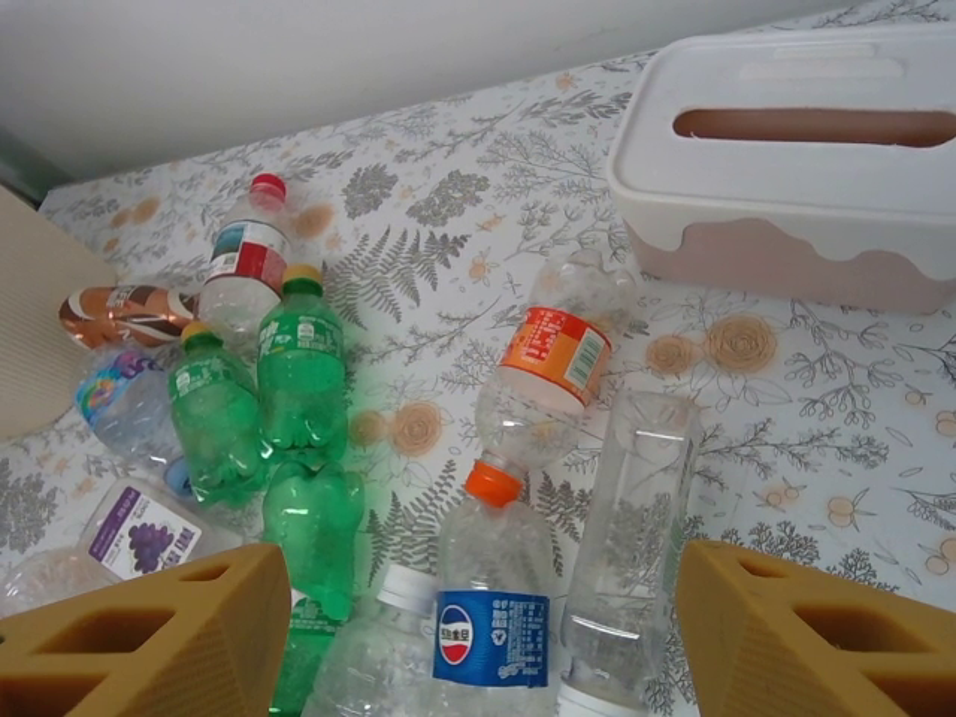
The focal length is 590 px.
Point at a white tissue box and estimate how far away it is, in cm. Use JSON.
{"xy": [792, 166], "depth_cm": 29.3}
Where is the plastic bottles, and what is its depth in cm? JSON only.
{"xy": [300, 381], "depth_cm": 40.3}
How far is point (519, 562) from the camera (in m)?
0.30
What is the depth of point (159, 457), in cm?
43.2
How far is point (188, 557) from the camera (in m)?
0.38
